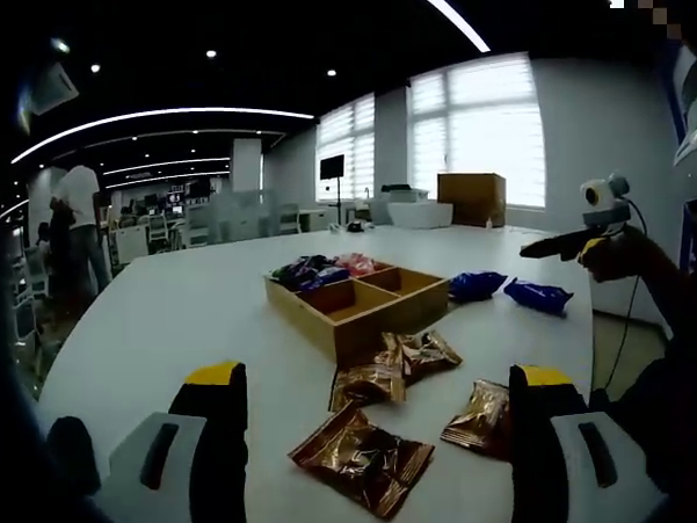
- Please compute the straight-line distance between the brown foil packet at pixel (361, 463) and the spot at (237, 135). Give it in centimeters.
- That's roughly 638.8 centimeters.
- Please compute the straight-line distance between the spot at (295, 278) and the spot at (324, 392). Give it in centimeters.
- That's roughly 17.2 centimeters.
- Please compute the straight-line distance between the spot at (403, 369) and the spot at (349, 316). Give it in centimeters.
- That's roughly 15.0 centimeters.
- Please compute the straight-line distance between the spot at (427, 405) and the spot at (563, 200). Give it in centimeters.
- That's roughly 244.8 centimeters.
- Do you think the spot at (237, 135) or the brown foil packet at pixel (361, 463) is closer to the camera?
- The brown foil packet at pixel (361, 463) is closest.
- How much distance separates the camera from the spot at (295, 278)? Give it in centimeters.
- Estimated at 33.1 centimeters.
